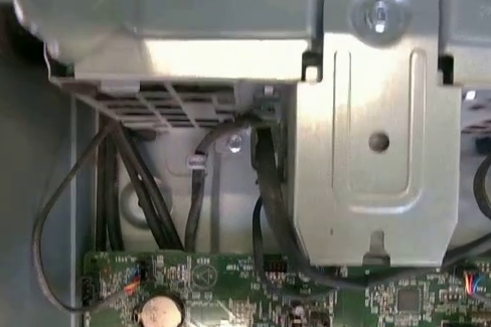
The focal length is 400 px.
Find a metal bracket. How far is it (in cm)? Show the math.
Location: (374, 152)
Edges: (295, 112), (459, 114)
Size in pixels = √((459 − 295)² + (114 − 112)²) = 164 px
True size ≈ 4.8 cm
Distance from the camera = focal length × true size ÷ size in pixels = 400 × 4.8 ÷ 164 = 11.7 cm
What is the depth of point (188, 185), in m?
0.21
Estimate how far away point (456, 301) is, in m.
0.20
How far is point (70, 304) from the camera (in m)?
0.19
